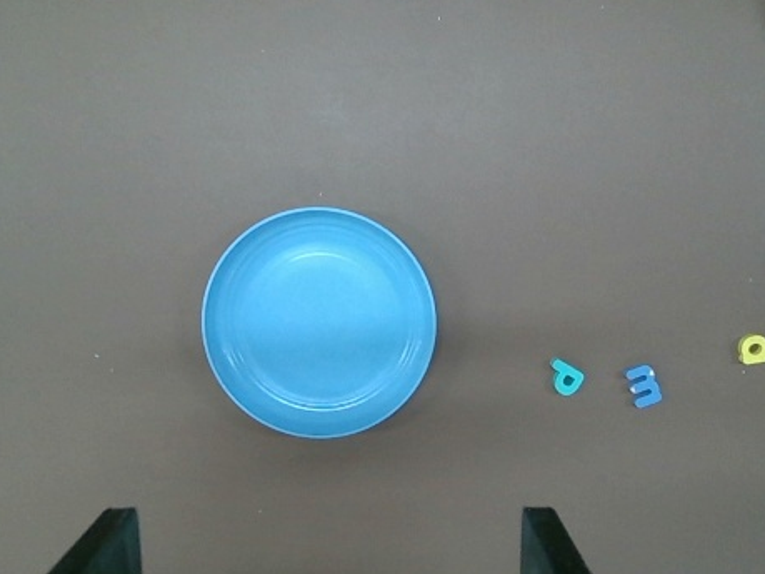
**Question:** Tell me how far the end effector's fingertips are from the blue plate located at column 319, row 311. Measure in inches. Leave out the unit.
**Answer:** 15.8

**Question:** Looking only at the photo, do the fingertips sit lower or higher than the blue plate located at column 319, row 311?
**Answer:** lower

